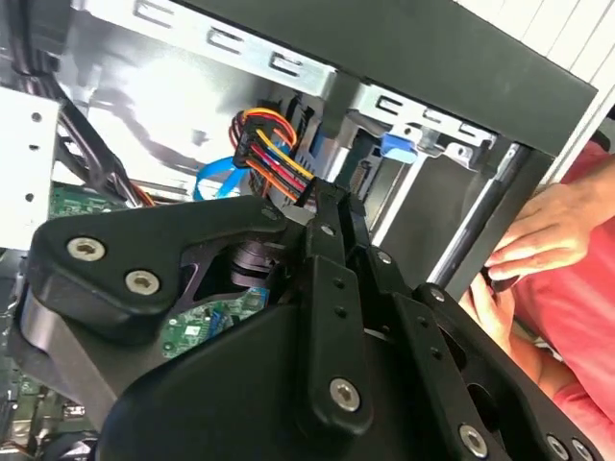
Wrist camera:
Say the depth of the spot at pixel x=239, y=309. 39.0 centimetres
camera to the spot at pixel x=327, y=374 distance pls 6.5 centimetres
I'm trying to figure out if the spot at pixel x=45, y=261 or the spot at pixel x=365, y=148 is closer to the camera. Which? the spot at pixel x=45, y=261
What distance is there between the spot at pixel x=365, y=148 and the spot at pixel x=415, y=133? 2.4 centimetres
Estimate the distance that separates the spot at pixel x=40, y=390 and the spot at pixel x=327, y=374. 41.8 centimetres
